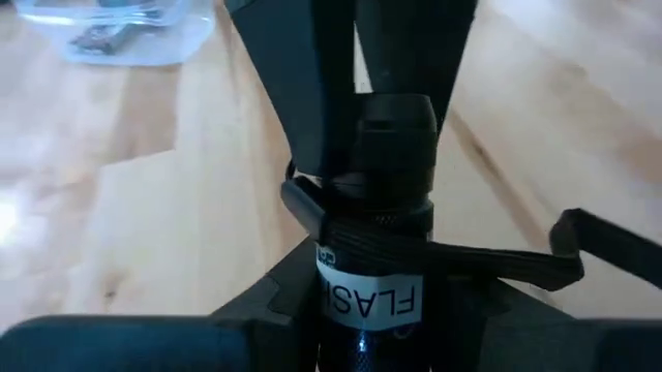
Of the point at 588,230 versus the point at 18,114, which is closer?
the point at 588,230

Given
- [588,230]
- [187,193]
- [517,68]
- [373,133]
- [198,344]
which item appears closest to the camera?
[198,344]

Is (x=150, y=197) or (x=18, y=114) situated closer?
(x=150, y=197)

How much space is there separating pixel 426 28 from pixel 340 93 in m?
0.030

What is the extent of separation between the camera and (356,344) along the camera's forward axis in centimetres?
7.4

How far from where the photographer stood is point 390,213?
0.071 metres

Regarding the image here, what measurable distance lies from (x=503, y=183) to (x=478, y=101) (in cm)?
6.6

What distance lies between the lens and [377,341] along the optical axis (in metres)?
0.073

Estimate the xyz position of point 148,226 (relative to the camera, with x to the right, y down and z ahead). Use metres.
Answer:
(-0.096, 0.020, 0.173)

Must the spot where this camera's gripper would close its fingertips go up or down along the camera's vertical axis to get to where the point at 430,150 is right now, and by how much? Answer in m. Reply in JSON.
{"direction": "up", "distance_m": 0.027}

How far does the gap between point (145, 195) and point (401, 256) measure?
0.168m

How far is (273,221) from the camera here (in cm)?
16.9

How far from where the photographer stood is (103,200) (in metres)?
0.186

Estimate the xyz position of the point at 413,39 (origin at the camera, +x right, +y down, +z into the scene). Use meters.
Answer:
(0.018, -0.034, 0.077)

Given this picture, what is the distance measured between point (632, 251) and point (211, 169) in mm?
185

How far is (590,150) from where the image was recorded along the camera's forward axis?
17.9cm

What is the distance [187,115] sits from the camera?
0.748ft

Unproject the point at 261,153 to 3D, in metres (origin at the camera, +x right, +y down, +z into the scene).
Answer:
(-0.043, -0.021, 0.199)

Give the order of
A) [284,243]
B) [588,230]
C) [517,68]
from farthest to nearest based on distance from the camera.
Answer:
[517,68]
[284,243]
[588,230]

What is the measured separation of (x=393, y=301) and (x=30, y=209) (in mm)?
218

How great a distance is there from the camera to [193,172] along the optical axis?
194 mm

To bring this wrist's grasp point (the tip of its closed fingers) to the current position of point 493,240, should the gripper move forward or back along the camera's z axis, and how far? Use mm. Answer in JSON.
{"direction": "forward", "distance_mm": 43}

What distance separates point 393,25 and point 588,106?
18.6cm

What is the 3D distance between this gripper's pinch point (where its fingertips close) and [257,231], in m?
0.073

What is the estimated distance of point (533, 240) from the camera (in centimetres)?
15.1

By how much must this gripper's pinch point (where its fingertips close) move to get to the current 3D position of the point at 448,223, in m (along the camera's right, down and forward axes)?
(0.045, -0.002, 0.050)

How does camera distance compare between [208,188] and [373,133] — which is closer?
[373,133]
